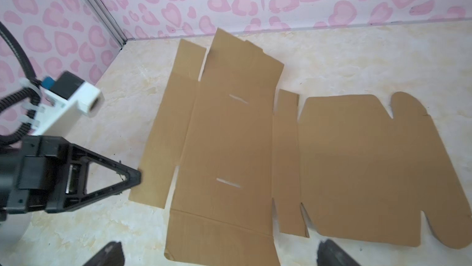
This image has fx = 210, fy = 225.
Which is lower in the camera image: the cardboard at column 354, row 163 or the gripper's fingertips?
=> the gripper's fingertips
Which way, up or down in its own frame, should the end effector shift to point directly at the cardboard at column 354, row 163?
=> down
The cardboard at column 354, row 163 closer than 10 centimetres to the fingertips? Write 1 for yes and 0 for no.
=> 0
